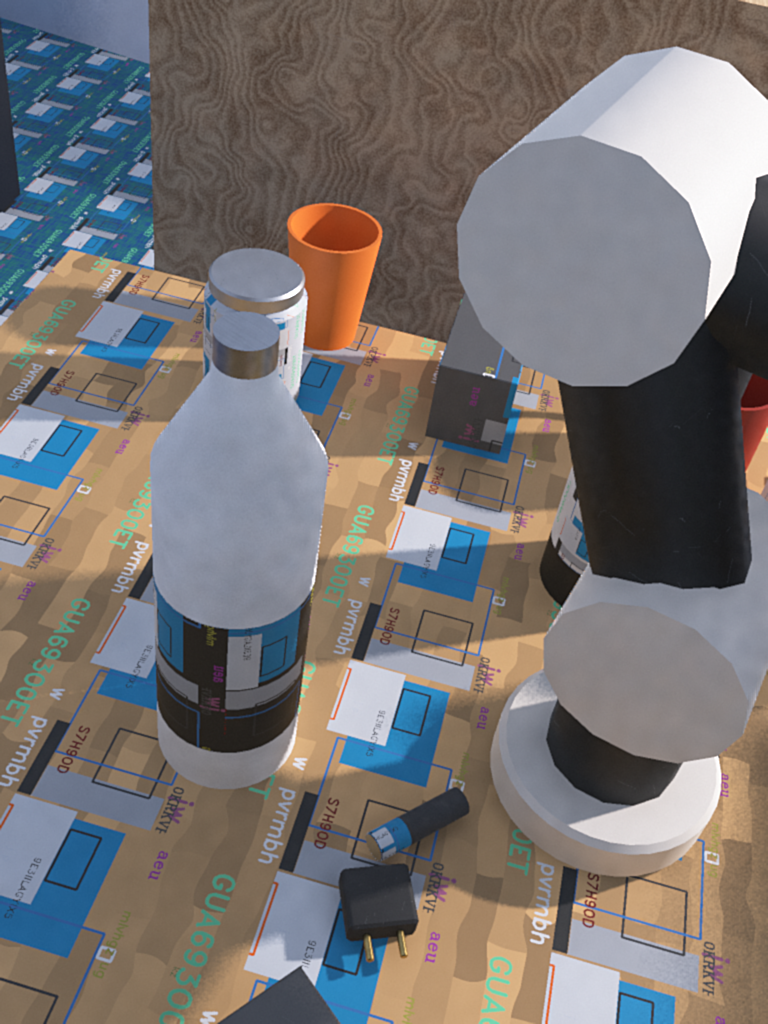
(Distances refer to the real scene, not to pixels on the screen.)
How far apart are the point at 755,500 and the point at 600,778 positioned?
188 millimetres

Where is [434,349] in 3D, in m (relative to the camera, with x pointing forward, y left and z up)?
(1.035, -0.048, 0.153)

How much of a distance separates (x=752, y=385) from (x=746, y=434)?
2.72 inches

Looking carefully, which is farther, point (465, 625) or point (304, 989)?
point (465, 625)

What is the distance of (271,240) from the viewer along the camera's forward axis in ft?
4.225

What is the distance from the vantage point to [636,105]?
1.430ft

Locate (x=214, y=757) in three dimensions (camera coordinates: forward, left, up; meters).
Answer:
(0.651, 0.101, -0.146)

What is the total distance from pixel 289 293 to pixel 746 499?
433 mm

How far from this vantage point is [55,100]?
10.328 ft

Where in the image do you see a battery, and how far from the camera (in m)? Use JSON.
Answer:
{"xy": [417, 824], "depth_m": 0.655}

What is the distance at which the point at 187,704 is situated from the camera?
0.622m

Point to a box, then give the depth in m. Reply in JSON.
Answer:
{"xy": [473, 386], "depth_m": 0.895}

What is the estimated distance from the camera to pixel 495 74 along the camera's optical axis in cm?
109.8

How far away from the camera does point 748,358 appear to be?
491 mm

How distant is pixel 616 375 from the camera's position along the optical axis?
18.21 inches

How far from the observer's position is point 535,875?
0.660 metres

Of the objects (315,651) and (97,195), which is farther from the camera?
(97,195)

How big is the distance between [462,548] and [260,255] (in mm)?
289

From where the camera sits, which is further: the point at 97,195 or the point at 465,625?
the point at 97,195
